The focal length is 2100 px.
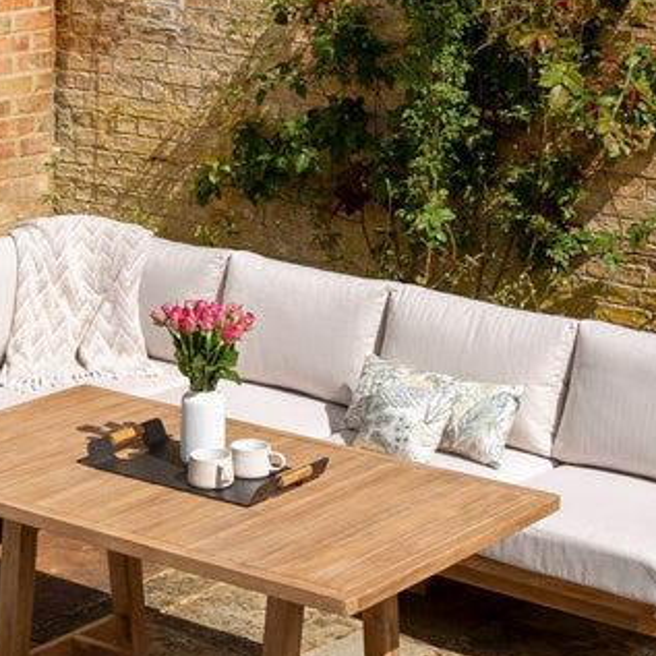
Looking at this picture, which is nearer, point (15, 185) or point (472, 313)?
point (472, 313)

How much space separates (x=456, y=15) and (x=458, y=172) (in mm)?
635

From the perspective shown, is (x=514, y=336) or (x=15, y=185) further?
(x=15, y=185)

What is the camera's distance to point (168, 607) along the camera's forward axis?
720cm

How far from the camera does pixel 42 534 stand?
7887 mm

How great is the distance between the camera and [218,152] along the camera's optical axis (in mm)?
9396

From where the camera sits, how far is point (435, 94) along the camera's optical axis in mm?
8450

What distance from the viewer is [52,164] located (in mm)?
9911

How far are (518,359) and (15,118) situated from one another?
10.7ft

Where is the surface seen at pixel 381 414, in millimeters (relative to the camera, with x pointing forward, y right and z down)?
(7171, 183, 297)

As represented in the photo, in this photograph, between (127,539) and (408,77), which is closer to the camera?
(127,539)

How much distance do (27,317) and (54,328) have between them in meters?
0.11

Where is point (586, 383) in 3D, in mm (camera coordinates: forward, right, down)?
(7252, 889, 193)

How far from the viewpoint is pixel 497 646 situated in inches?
276

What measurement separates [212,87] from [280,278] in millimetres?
1659

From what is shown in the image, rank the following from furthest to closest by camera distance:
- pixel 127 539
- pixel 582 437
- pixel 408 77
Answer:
pixel 408 77
pixel 582 437
pixel 127 539

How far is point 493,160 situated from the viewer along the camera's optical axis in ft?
28.3

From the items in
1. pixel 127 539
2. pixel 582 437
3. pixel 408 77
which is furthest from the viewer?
pixel 408 77

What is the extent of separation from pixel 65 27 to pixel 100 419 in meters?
3.49

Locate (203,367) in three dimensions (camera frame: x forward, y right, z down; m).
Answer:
(6.32, -0.37, 0.12)

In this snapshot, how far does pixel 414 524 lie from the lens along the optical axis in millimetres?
5806

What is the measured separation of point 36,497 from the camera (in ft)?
19.4

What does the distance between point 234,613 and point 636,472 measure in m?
1.45
